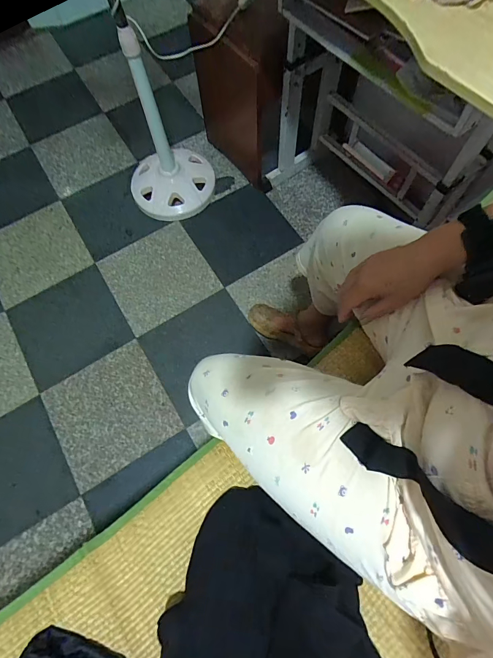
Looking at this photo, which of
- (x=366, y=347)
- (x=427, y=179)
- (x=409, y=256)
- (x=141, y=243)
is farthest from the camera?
(x=141, y=243)

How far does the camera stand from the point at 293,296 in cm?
106.4

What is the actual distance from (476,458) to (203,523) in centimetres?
32.4

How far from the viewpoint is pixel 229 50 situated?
2.677 feet

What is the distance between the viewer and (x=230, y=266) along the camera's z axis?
43.69 inches

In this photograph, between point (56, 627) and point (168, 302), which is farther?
point (168, 302)

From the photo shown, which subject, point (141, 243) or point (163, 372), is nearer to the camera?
point (163, 372)

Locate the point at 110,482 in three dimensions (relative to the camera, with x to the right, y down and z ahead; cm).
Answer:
(-35.0, 39.3, 88.9)

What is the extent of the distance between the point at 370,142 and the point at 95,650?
1213mm

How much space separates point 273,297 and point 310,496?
2.484 ft

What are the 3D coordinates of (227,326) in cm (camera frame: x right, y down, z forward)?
(-5.7, -0.6, 102.4)

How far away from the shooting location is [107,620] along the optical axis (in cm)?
39.8

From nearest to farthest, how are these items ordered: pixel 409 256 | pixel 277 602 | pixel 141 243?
1. pixel 277 602
2. pixel 409 256
3. pixel 141 243

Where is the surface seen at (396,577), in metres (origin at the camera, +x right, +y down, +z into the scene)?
(0.135, 0.223, 0.311)

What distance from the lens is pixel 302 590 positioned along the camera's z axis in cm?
36.5

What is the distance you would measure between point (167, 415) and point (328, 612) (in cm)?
66.7

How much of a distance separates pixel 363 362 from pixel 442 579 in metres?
0.26

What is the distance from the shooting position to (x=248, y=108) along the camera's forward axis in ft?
3.22

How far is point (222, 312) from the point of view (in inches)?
41.30

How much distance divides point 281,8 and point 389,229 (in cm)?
48.0

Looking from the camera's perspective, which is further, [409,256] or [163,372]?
[163,372]

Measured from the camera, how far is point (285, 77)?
881 mm

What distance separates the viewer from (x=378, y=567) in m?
0.33
